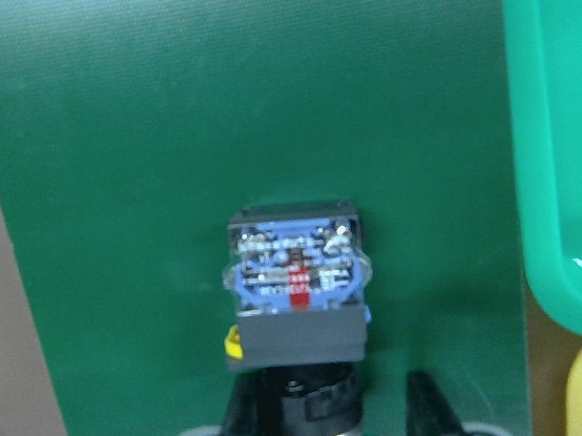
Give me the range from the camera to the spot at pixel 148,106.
0.134 m
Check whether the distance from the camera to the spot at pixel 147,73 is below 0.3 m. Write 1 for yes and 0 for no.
1
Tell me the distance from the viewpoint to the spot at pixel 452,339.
0.147 m
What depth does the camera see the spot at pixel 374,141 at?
0.135 m
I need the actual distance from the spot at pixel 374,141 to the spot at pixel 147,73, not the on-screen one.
0.064 m
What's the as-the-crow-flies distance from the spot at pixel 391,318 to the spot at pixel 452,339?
0.020 m
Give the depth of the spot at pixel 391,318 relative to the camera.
0.146 m
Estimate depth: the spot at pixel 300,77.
0.132 m
